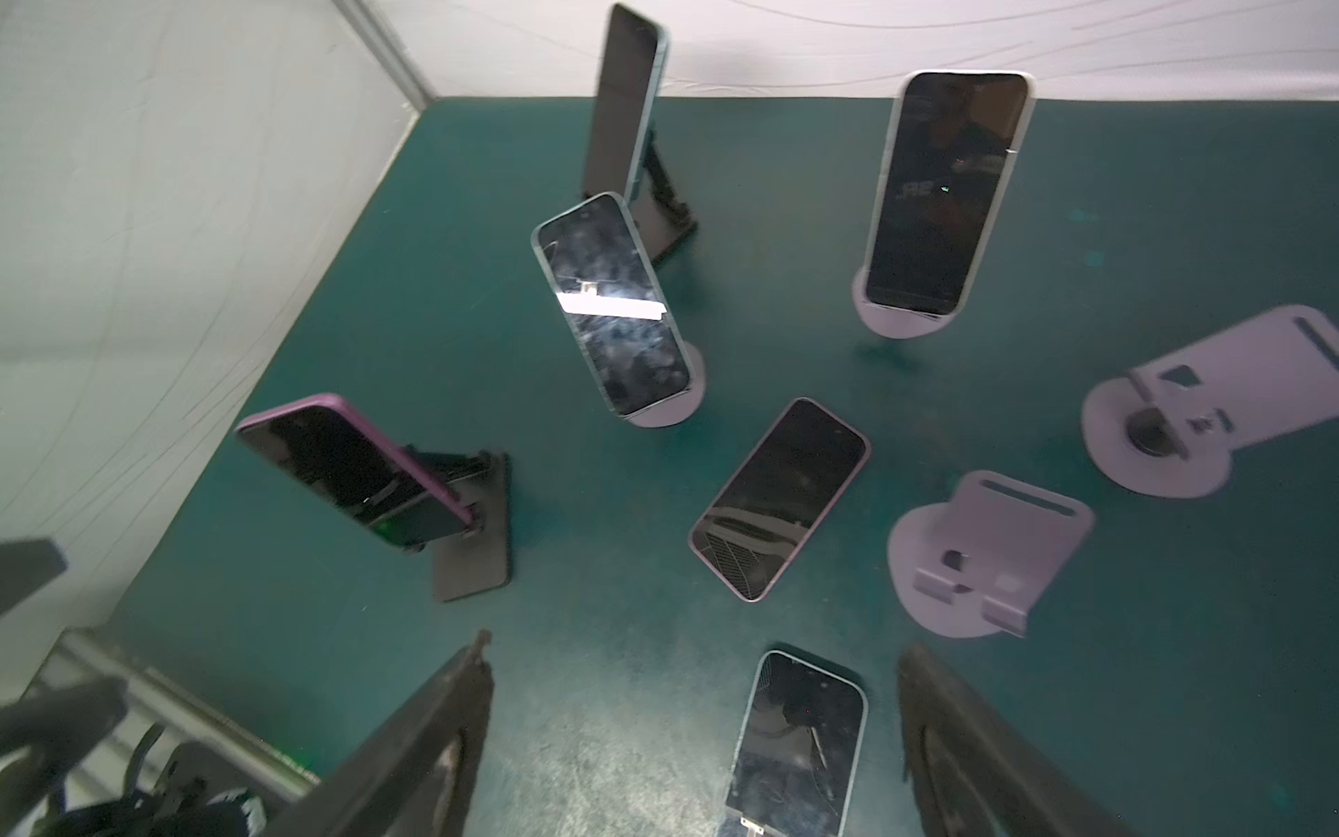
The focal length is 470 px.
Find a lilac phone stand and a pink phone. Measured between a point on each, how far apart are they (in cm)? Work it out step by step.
Lilac phone stand: pixel (978, 550), depth ~ 26.1 cm
Pink phone: pixel (314, 434), depth ~ 28.8 cm
Difference across the image ~ 39.5 cm
Depth difference = 28.8 - 26.1 = 2.7 cm
Straight-line distance = sqrt(difference across the image**2 + depth difference**2) = sqrt(39.5**2 + 2.7**2) = 39.6 cm
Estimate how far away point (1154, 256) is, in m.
0.378
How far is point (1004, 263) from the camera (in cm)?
40.4
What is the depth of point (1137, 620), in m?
0.294
